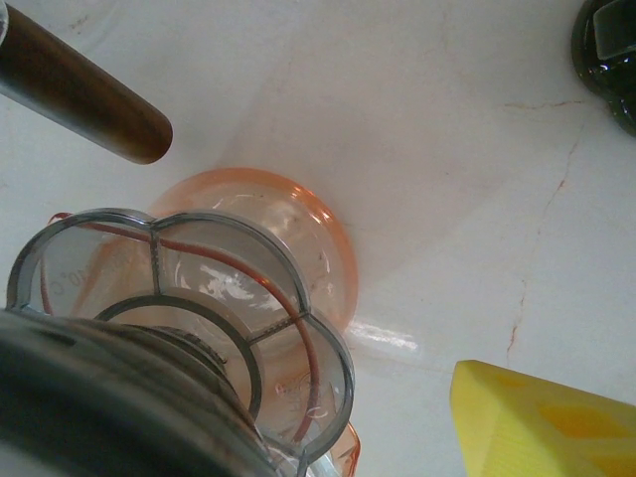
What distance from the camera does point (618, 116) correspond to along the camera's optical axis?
161 mm

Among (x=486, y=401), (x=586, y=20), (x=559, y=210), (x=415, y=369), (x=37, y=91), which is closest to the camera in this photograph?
(x=486, y=401)

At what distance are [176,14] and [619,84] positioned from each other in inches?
7.19

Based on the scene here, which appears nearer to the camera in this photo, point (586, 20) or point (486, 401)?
point (486, 401)

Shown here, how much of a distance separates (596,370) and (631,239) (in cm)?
6.7

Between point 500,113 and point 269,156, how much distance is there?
103 mm

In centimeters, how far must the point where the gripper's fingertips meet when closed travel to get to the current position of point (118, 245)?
6.6

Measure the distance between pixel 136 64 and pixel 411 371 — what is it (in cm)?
19.5

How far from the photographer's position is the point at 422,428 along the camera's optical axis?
0.21 m

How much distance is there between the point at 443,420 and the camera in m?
0.20

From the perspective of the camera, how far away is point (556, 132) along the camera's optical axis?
169 mm

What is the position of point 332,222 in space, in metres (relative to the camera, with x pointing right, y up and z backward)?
(0.008, 0.008, -0.182)

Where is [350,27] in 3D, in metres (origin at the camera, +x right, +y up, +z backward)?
(0.014, 0.089, -0.164)

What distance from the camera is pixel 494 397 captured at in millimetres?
73

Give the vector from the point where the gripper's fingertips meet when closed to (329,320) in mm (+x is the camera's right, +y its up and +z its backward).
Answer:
(5, -7, -98)

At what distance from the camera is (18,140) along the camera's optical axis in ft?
0.60

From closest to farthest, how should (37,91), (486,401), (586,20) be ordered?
(486,401) < (37,91) < (586,20)

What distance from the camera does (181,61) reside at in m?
0.17

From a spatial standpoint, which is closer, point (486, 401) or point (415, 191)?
point (486, 401)

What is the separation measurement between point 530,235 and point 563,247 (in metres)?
0.02

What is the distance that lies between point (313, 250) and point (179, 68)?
3.99 inches

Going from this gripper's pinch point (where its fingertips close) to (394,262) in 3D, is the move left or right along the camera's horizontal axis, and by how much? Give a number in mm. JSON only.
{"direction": "right", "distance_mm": 36}

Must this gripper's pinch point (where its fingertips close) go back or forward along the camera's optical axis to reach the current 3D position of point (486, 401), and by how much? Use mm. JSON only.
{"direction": "back", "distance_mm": 18}

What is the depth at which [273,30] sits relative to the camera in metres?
0.17

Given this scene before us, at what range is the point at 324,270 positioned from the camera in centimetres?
18.8

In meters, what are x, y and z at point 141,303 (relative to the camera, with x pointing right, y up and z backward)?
(-0.048, -0.018, -0.107)

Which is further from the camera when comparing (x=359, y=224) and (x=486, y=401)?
(x=359, y=224)
